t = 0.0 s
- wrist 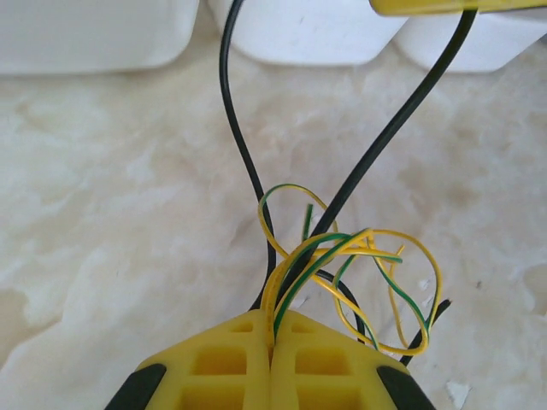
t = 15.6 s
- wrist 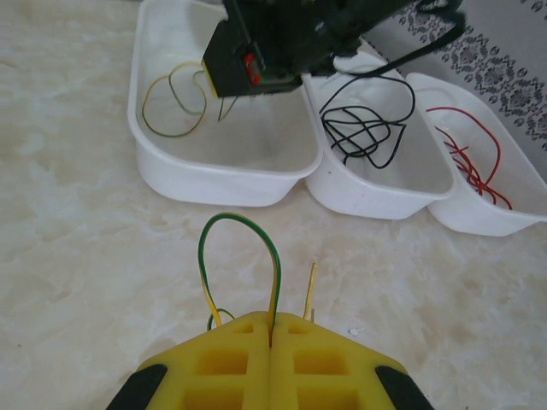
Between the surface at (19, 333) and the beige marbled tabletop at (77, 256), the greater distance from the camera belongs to the beige marbled tabletop at (77, 256).
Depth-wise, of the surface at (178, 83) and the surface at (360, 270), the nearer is the surface at (360, 270).
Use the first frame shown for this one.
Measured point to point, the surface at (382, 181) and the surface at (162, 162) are 5.5 in apart.
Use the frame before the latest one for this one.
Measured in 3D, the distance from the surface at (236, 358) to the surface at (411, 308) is 5.7 in.
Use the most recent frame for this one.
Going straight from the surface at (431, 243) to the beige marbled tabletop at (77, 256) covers 13.8 in.
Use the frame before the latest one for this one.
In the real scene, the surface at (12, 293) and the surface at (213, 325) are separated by 3.2 in, point to point.
